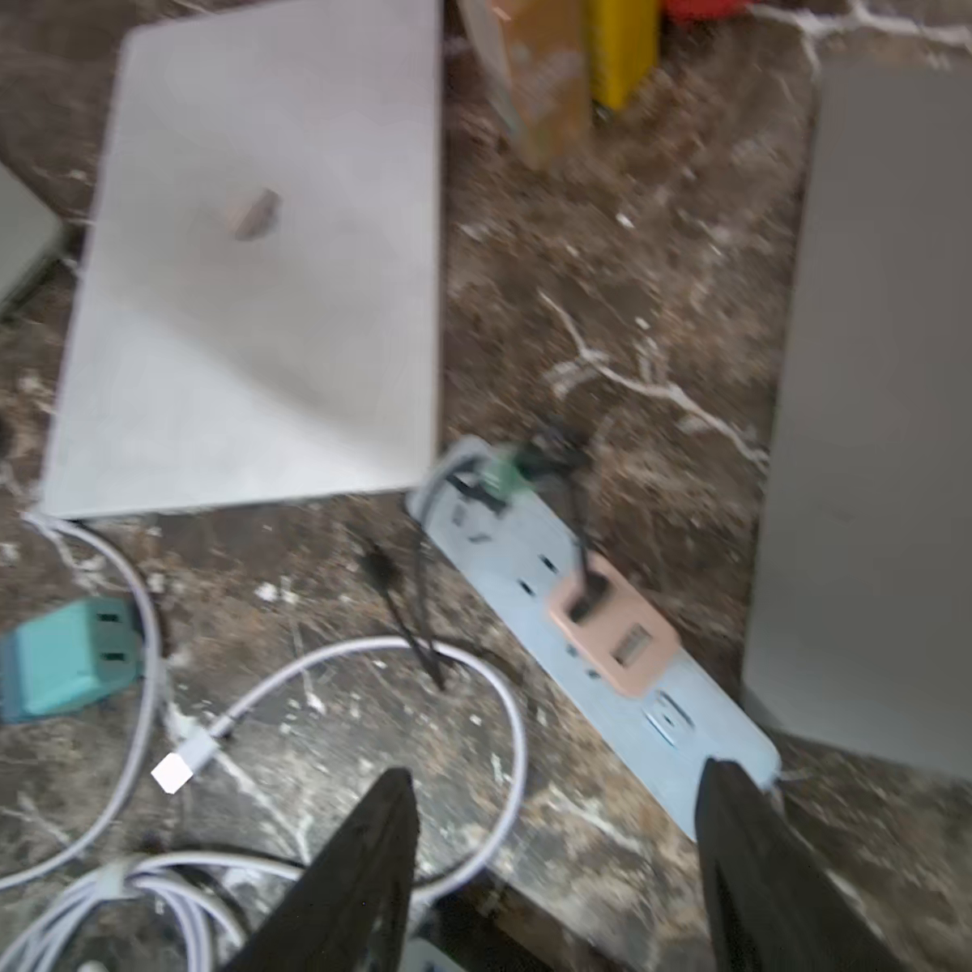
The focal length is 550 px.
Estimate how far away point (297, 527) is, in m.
0.272
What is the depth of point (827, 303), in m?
0.247
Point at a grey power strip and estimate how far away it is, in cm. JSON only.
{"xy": [684, 726], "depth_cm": 20.0}
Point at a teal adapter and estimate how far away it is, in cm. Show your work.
Pixel: (69, 659)
Endpoints: (47, 614), (86, 705)
Size in pixels = sqrt((86 - 47)**2 + (705 - 614)**2) = 99 px
Physical size ~ 4.3 cm
Depth = focal length * physical size / size in pixels = 550 * 4.3 / 99 = 23.9 cm
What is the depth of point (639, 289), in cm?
27.7
